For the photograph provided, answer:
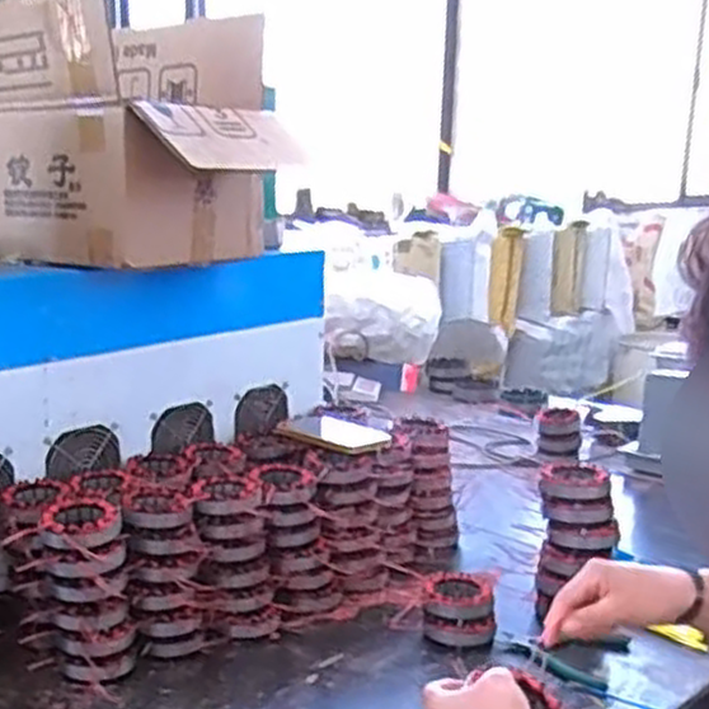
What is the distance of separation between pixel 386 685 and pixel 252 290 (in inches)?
23.45

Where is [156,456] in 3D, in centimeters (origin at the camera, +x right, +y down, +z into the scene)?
(-26.8, 13.7, 122.3)

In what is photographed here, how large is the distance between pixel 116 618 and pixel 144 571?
61 millimetres

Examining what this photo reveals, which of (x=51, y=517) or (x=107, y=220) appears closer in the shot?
(x=51, y=517)

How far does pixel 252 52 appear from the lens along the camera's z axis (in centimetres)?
119.9

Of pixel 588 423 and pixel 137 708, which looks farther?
pixel 588 423

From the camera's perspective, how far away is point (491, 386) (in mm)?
2242

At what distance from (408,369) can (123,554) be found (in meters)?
1.481

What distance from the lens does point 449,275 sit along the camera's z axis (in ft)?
9.296

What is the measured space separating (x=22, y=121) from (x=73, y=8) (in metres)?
0.178

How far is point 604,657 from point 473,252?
6.271ft

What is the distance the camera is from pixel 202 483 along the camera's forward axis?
1.128 meters

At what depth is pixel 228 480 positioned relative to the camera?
3.740 feet

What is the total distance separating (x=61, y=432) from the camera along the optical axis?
1.119 meters

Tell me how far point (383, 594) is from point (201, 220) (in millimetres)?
534

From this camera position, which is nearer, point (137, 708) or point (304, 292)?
point (137, 708)

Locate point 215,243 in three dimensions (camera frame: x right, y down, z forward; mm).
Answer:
(-178, -139, 1173)

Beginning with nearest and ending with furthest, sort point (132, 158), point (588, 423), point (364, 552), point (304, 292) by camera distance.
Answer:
point (132, 158) → point (364, 552) → point (304, 292) → point (588, 423)

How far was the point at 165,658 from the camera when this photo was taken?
1.030 meters

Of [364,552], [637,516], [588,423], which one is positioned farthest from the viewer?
[588,423]

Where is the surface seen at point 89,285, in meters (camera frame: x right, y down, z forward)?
(-0.322, -0.084, 1.106)

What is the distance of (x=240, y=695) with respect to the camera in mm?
969

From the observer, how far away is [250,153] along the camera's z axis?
1.107m
